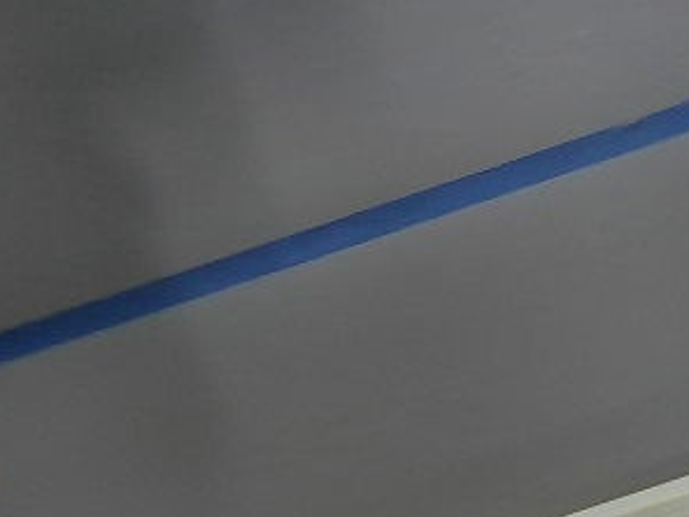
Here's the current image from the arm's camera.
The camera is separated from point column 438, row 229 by 34.9 centimeters.
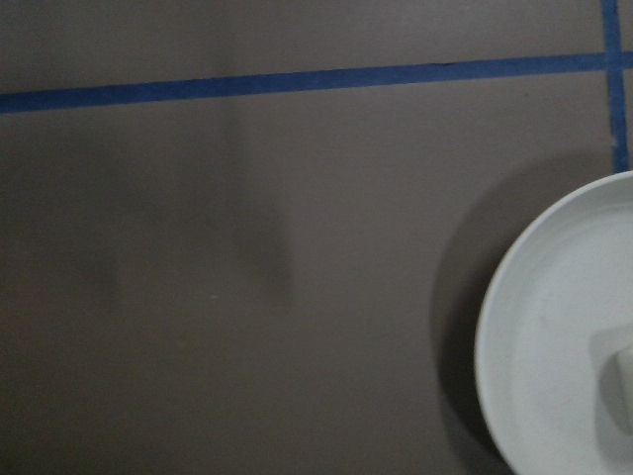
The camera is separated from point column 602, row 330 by 27.6 centimeters.
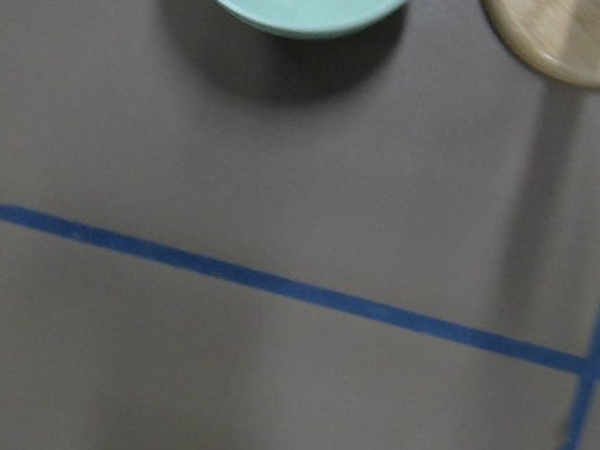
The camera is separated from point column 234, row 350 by 33.7 centimeters.
